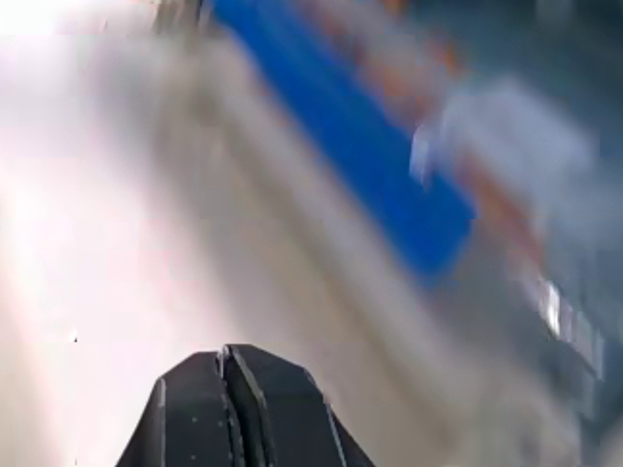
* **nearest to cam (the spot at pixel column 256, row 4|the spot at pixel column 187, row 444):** spot at pixel column 187, row 444
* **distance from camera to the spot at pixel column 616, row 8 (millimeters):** 347
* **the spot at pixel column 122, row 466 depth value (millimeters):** 69
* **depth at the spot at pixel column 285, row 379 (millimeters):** 79
